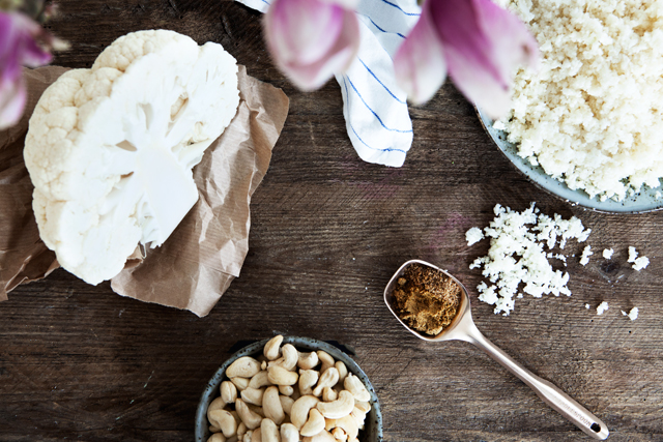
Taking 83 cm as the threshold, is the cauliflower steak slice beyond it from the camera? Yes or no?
no
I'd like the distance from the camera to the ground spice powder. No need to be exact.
43 cm
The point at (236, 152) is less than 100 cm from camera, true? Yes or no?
yes
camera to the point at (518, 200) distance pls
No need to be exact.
44 cm
